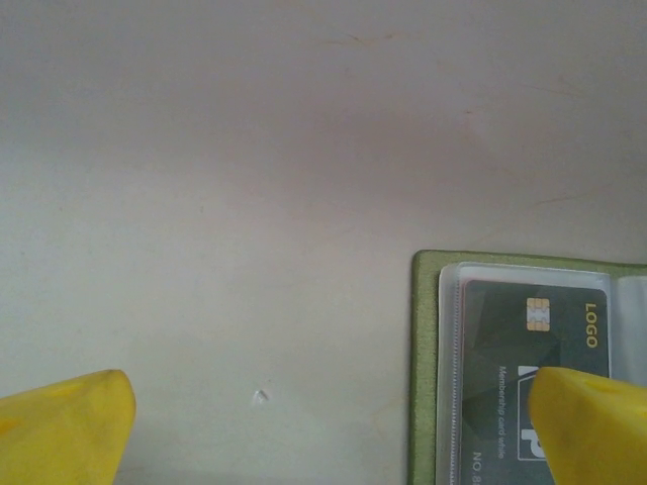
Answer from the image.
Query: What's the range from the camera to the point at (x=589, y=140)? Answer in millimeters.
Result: 164 mm
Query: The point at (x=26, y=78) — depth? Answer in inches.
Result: 5.3 in
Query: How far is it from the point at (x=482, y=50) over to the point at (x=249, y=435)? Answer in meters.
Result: 0.171 m
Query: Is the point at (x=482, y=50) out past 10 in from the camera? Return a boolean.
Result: false
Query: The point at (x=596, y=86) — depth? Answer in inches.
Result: 6.6 in
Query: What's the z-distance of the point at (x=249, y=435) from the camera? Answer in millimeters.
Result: 131 mm
